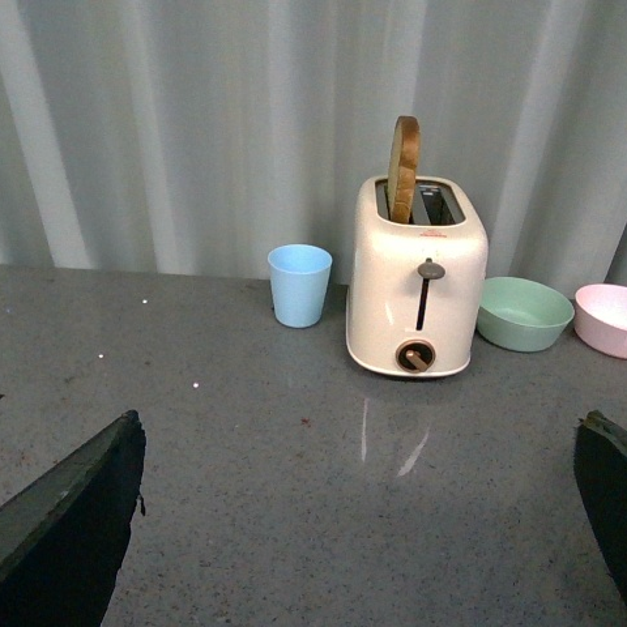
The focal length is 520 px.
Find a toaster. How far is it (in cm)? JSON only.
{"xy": [417, 271], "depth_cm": 48.0}
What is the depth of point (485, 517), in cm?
41.1
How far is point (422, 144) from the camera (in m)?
0.657
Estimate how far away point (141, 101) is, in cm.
61.6
